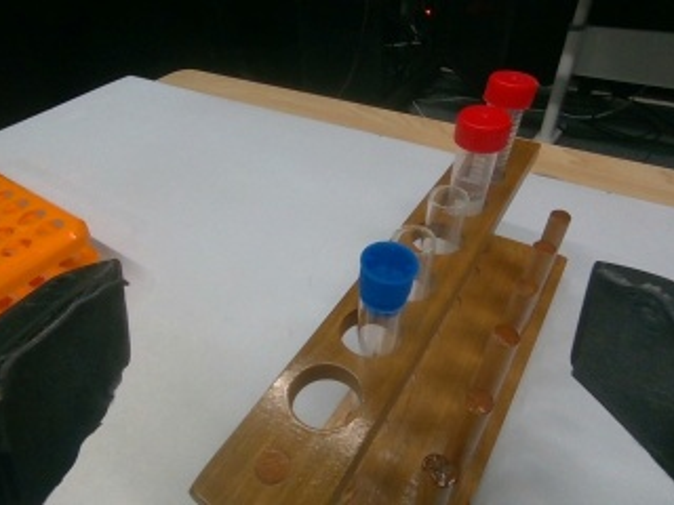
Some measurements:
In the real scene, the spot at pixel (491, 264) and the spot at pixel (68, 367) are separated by twenty-six centimetres, point to point.
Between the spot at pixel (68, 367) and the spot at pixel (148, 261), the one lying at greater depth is the spot at pixel (148, 261).
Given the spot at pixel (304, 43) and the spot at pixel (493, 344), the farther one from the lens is the spot at pixel (304, 43).
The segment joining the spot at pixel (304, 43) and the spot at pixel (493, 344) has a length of one hundred fifty-seven centimetres.
